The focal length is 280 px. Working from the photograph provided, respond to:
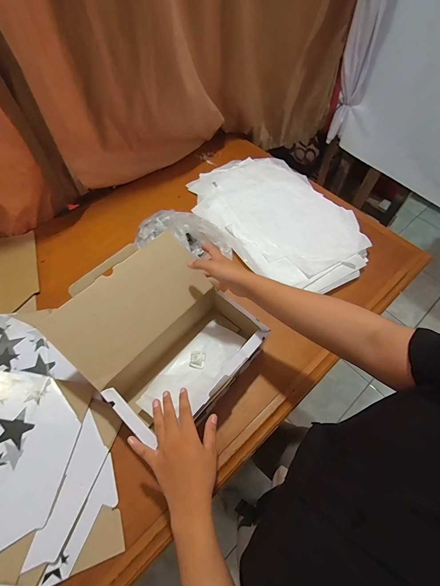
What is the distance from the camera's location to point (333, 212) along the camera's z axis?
31.88 inches

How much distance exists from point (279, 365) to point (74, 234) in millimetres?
644

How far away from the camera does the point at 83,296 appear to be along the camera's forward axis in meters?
0.479

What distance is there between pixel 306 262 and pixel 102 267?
1.548 ft

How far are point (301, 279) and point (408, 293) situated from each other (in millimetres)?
1290

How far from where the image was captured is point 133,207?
0.850 m

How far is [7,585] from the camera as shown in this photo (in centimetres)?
39.8

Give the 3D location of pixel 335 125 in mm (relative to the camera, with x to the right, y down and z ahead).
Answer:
(418, -608, 1030)

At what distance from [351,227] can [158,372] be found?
62.4 centimetres

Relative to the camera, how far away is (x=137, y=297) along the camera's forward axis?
52.5 centimetres

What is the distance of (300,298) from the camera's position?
42.0cm

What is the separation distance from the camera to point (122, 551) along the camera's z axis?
1.458 ft

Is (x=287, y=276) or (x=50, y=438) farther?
(x=287, y=276)

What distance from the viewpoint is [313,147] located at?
178.8cm

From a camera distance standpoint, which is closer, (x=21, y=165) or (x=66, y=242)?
(x=21, y=165)

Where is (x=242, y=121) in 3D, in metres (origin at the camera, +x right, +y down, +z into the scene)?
(0.079, -0.601, 0.996)

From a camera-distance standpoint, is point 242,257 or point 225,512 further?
point 225,512

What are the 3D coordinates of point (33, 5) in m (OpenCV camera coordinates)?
(-0.331, -0.509, 0.503)

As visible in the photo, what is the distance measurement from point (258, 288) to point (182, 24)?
67.5 cm

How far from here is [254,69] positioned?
88.4cm

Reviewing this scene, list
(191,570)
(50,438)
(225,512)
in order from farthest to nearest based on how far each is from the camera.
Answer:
(225,512) → (50,438) → (191,570)

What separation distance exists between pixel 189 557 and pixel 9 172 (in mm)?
779

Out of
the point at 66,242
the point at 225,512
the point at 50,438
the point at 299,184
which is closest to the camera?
the point at 50,438
